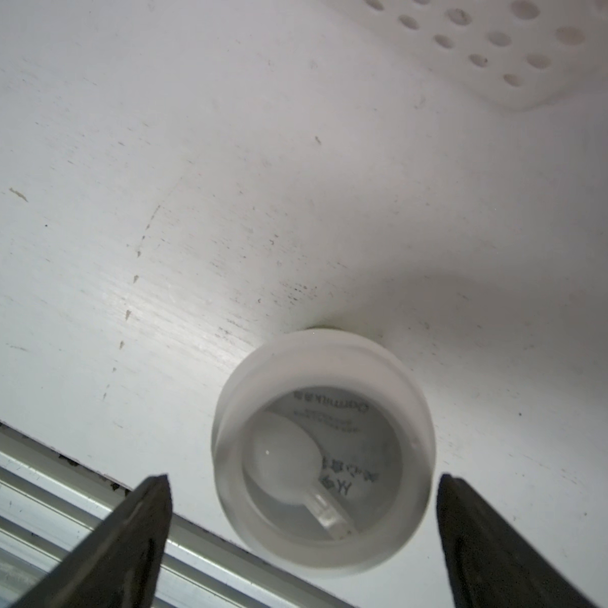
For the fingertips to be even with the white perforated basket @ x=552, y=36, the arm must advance 6 cm.
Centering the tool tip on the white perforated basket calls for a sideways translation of 7 cm right.
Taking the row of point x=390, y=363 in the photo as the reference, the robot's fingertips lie below it.
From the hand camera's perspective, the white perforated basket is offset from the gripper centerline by 11 cm up.
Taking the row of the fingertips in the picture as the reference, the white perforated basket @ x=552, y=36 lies above it.
